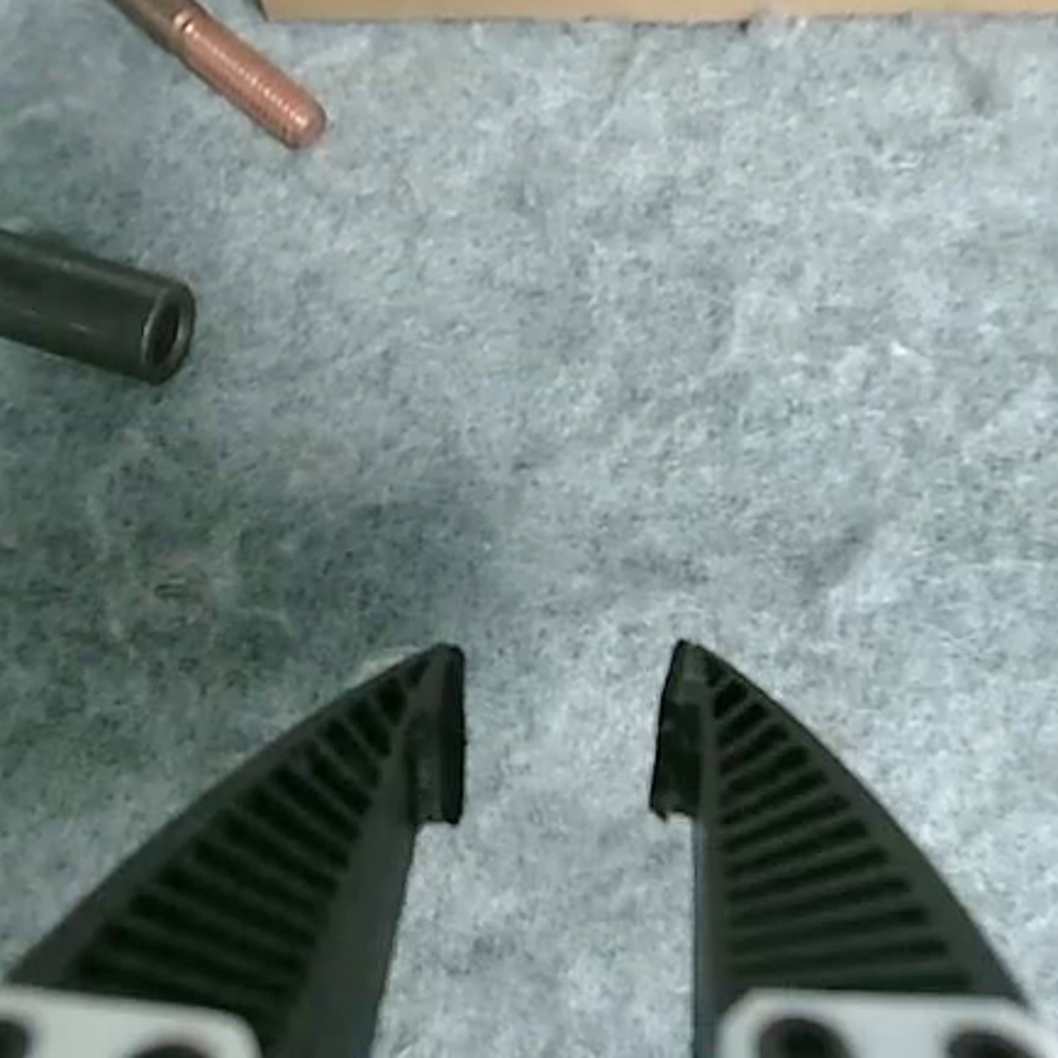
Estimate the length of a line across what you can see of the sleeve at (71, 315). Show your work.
Real span ≈ 1.7 cm
Opposite edges: (59, 354), (91, 254)
Apparent span = √((91 - 59)² + (354 - 254)²) = 105 px
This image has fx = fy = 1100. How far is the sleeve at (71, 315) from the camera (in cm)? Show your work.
Distance = focal length · real span / apparent span = 1100 · 1.7 / 105 = 17.8 cm
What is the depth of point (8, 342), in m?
0.19
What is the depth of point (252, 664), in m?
0.18
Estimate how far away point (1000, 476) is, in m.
0.18
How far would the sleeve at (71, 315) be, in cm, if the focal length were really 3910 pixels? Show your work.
Distance = focal length · real span / apparent span = 3910 · 1.7 / 105 = 63.3 cm
